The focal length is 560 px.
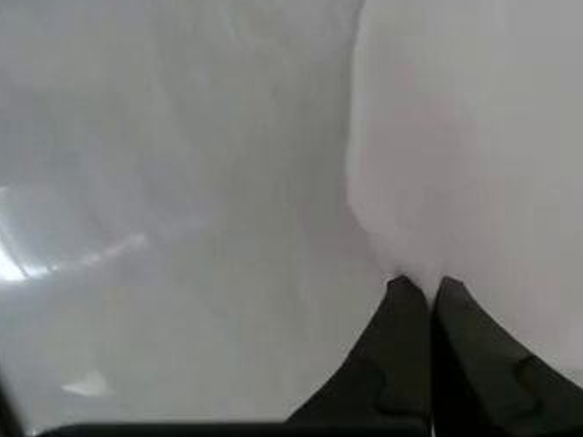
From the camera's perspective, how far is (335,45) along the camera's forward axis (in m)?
0.155

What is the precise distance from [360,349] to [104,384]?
155 millimetres

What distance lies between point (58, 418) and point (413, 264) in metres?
0.143

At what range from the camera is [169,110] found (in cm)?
17.3

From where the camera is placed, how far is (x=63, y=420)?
0.707ft

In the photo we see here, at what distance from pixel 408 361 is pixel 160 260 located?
130 millimetres

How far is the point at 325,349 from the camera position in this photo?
0.589 feet

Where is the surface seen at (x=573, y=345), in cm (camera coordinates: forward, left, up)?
(15.7, -8.3, -3.8)

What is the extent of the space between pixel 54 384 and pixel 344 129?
0.139m

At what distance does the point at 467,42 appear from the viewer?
0.145 metres

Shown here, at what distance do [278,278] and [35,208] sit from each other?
8.3 centimetres

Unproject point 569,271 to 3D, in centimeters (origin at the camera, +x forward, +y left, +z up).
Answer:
(15.2, -8.0, -1.5)

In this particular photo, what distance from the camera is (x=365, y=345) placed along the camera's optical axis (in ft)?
0.250

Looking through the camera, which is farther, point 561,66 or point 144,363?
point 144,363

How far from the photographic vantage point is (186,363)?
195mm

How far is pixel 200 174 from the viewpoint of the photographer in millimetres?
176

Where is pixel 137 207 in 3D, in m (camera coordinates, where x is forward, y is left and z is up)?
(0.185, 0.047, 0.004)

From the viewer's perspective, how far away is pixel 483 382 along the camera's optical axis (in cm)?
6.5

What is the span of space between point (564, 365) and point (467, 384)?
11.1cm
